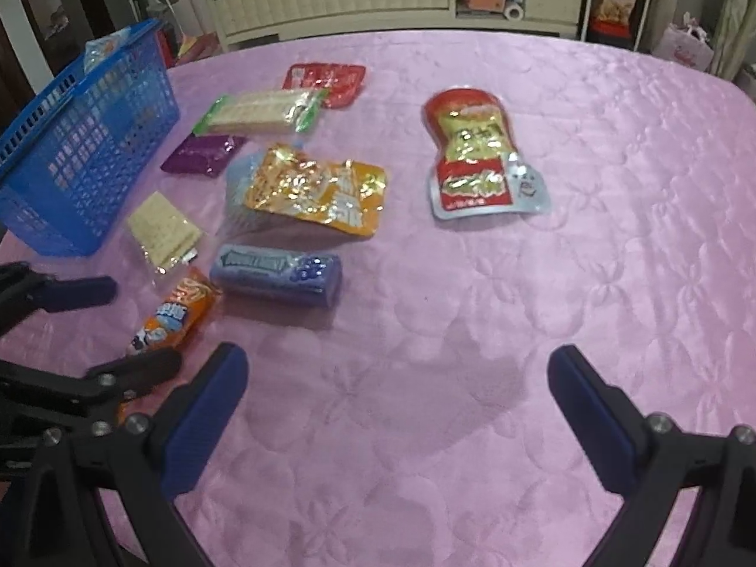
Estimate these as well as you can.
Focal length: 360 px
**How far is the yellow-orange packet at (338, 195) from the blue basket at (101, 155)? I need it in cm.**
22.3 cm

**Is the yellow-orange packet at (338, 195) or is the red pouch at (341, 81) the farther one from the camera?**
the red pouch

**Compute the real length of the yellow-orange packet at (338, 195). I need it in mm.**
89 mm

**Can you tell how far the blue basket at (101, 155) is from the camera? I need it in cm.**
22.5 cm

